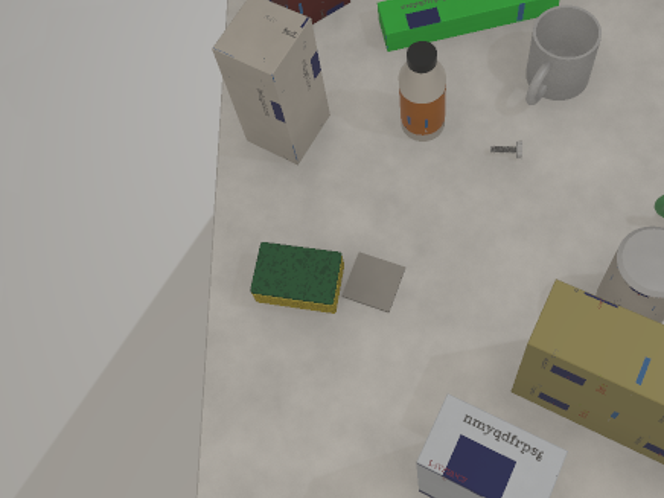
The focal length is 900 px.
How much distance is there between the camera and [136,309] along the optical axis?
5.563 ft

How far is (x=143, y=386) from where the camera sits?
1640 mm

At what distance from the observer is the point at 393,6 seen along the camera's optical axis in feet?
3.372

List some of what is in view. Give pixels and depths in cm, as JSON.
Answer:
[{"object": "box", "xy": [488, 469], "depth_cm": 69.8}]

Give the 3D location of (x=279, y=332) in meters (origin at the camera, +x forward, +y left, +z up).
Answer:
(0.936, 0.055, -0.086)

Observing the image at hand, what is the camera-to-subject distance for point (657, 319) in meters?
0.852

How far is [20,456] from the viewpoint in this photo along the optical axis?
161.4cm

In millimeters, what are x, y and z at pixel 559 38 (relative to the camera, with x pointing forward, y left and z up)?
(1005, -254, 235)

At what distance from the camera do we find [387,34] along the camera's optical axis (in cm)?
101.6

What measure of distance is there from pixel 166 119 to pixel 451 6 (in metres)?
0.956

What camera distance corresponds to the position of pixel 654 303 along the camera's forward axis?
807mm

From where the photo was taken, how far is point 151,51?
1.915 meters
